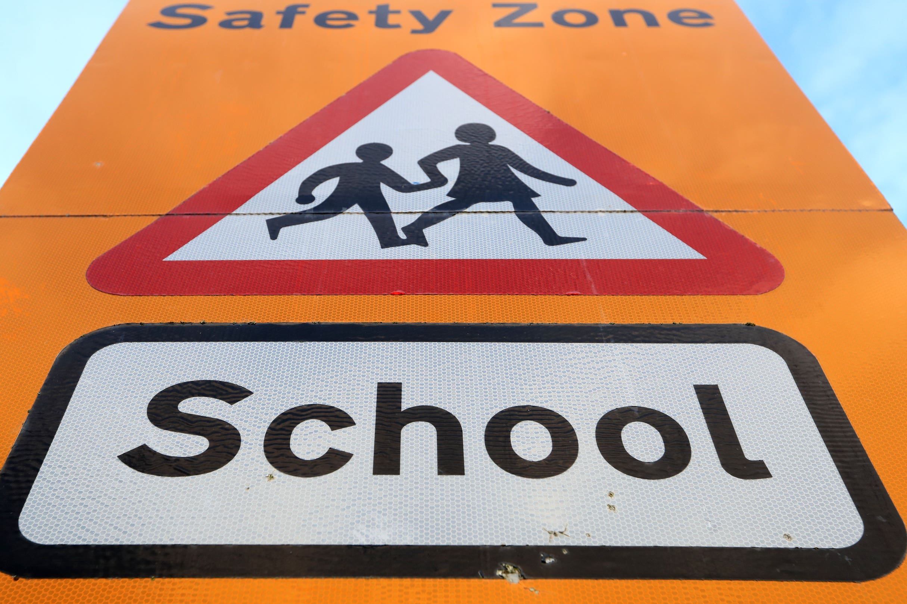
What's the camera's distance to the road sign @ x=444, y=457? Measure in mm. Looks like 456 mm.
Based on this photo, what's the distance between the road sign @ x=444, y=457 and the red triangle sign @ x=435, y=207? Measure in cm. Best guess: 24.2 cm.
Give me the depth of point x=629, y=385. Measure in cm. Depth: 49.1 cm.
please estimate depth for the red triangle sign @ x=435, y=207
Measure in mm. Depth: 608 mm.
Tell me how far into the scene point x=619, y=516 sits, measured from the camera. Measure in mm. Approximately 436 mm.
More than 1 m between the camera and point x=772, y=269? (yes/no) No
